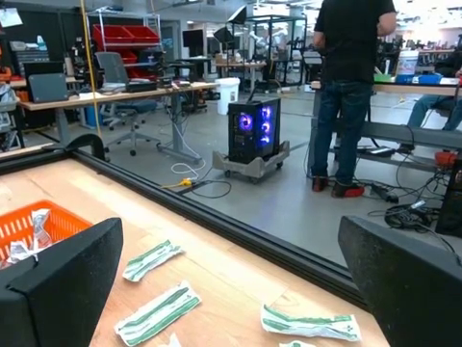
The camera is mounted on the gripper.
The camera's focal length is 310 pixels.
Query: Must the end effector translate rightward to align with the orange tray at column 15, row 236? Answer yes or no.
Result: no
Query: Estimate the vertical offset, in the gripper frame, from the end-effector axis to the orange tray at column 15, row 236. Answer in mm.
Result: 152 down
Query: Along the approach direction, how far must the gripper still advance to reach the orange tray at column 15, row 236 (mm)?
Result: 237
